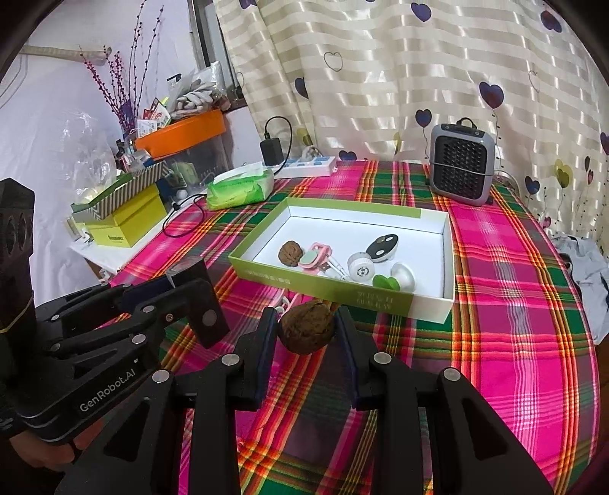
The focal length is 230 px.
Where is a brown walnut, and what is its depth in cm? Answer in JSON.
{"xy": [307, 329], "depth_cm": 10.6}
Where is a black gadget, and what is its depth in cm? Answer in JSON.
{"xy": [192, 273], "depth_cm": 14.9}
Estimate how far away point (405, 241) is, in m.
0.283
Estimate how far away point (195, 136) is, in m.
0.505
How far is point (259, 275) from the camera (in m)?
0.260
